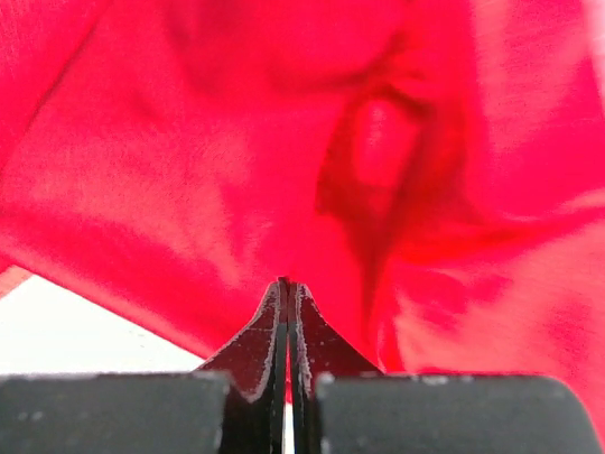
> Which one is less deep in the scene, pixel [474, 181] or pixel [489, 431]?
pixel [489, 431]
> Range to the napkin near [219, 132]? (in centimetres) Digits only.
17.1
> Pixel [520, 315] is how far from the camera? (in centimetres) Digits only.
17.4
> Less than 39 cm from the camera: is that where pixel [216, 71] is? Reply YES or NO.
YES
